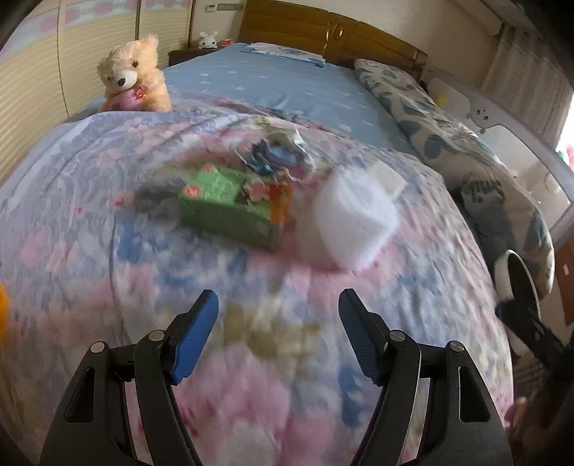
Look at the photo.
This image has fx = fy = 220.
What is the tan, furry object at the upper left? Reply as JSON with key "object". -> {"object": "teddy bear"}
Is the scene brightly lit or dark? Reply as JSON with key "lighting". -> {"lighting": "bright"}
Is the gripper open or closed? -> Open
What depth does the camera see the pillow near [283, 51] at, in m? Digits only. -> 1.327
